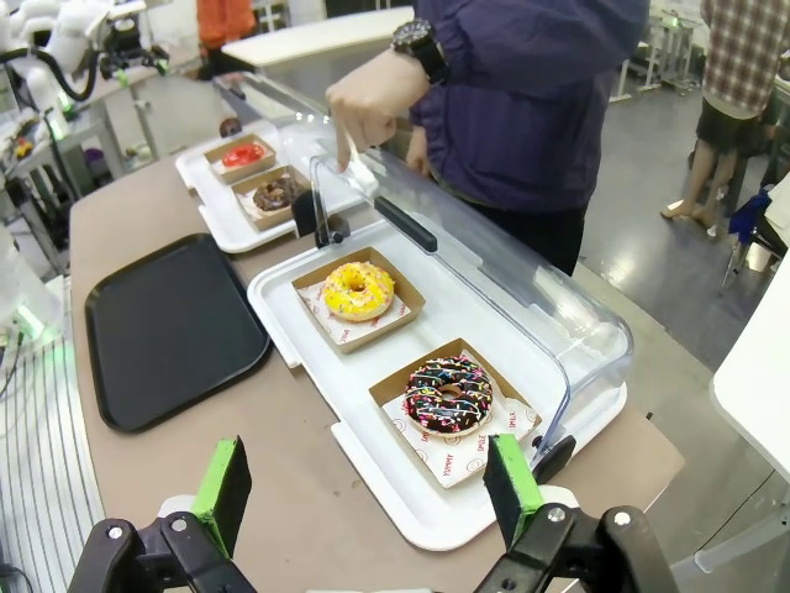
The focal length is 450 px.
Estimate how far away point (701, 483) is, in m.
1.109
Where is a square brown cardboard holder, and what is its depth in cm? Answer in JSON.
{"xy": [407, 293], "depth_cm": 58.8}
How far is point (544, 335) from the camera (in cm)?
34.3
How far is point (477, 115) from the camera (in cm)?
66.4
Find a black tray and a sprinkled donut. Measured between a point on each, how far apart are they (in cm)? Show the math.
Black tray: at (177, 332), depth ≈ 59.1 cm
Sprinkled donut: at (448, 392), depth ≈ 46.1 cm
Gap in the image plane ≈ 37.5 cm
Depth gap = 59.1 − 46.1 = 13.0 cm
Total distance = √(gap in the image plane² + depth gap²) = √(37.5² + 13.0²) = 39.7 cm
